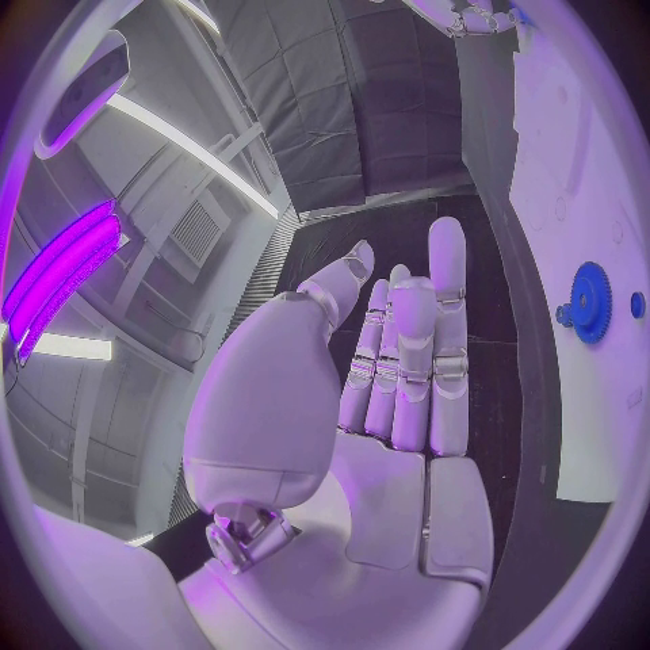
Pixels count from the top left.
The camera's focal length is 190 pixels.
1. Tell me the distance from the viewpoint to the spot at pixel x=383, y=174. In cm, please.
That's 97.4 centimetres.
2. The spot at pixel x=366, y=171 is how far from the camera? In cm, please.
Roughly 98.6 centimetres from the viewpoint.
3. Depth reading at the spot at pixel x=224, y=194? In cm, please.
About 168.8 centimetres from the camera.
4. What distance is the spot at pixel x=207, y=270 from the camera at? In cm, please.
170.9 centimetres from the camera.
5. How distant is the spot at pixel x=401, y=157 from the spot at pixel x=366, y=171? In cm, please.
Close to 23.0 centimetres.
6. I'm checking: the spot at pixel x=332, y=163 further than 61 centimetres from the camera? (Y/N)
Y
